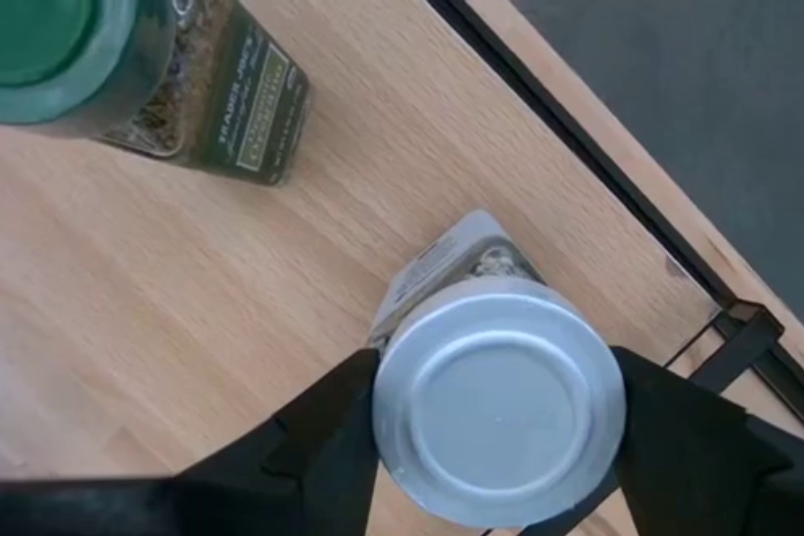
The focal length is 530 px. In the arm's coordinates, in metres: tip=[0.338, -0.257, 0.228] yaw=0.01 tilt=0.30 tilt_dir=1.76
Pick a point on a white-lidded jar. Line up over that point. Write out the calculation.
White-lidded jar: pixel (495, 404)
Spot straight below the gripper: (491, 376)
Error right in the picture: about 0.000 m
Error up in the picture: about 0.000 m
Picture right, in the arm's axes = (cos(yaw), sin(yaw)) = (cos(0.01), sin(0.01)) = (1.000, 0.010)
Picture up, in the arm's axes = (-sin(yaw), cos(yaw)) = (-0.010, 1.000)
Move = error right * picture right + error up * picture up = 0.000 * (1.000, 0.010) + 0.000 * (-0.010, 1.000) = (0.000, 0.000) m
New position = tip + move = (0.338, -0.257) + (0.000, 0.000) = (0.338, -0.257) m
Length of the move = sqrt(0.000^2 + 0.000^2) = 0.000 m
Lined up to begin with (within 0.02 m)? 0.000 < 0.02, so yes
